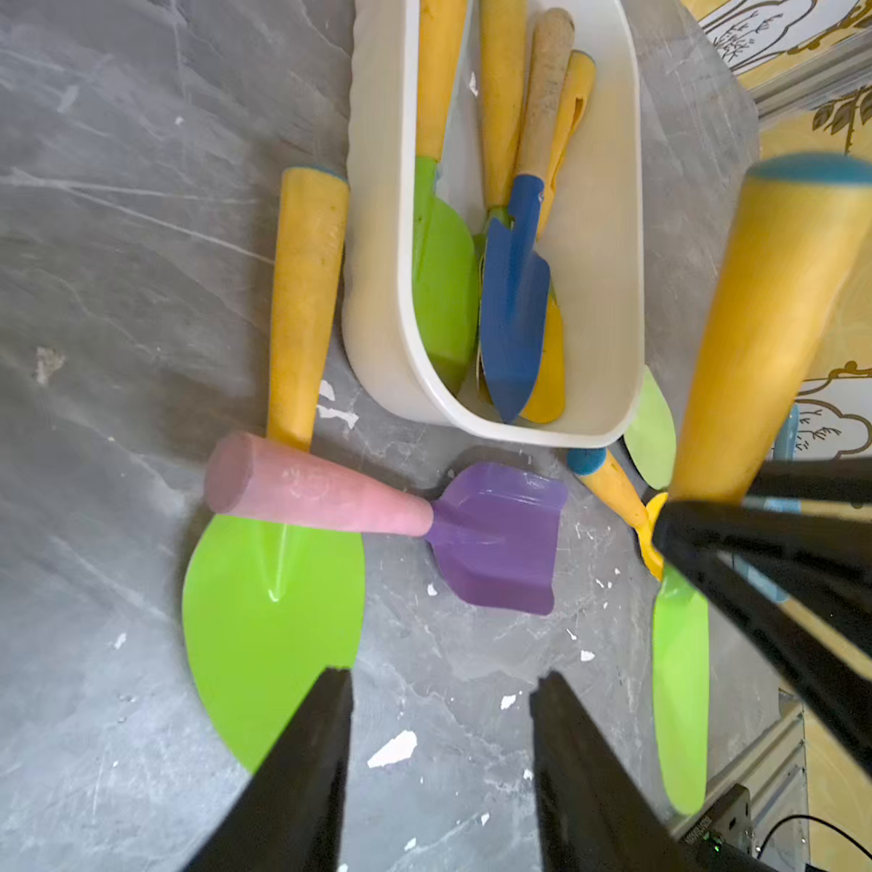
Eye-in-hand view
[INFO] TCP correction for the pink shovel handle near x=267, y=482: left by 53mm and up by 1mm
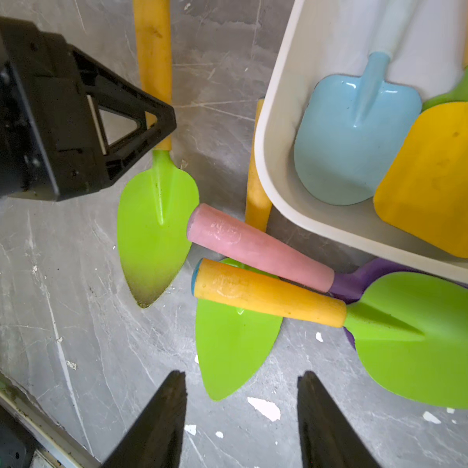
[INFO] TCP correction for the yellow shovel handle near x=155, y=34: left by 56mm and up by 122mm
